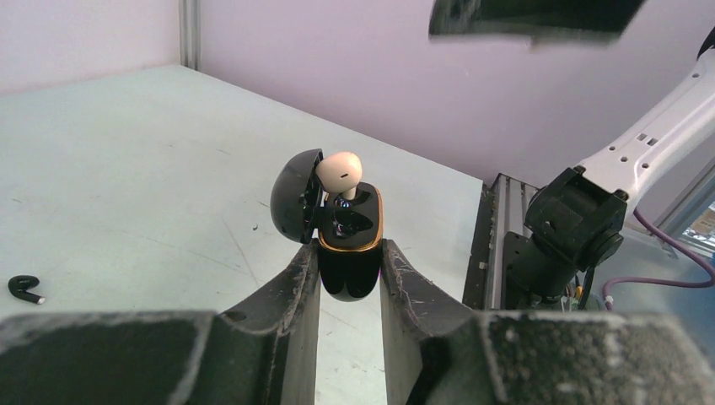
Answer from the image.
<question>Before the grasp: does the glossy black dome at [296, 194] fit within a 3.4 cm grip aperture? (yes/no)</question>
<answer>Yes</answer>
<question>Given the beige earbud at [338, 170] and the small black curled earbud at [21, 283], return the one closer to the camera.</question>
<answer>It looks like the beige earbud is nearer.</answer>
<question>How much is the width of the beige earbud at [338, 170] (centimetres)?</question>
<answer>roughly 1.7 cm</answer>
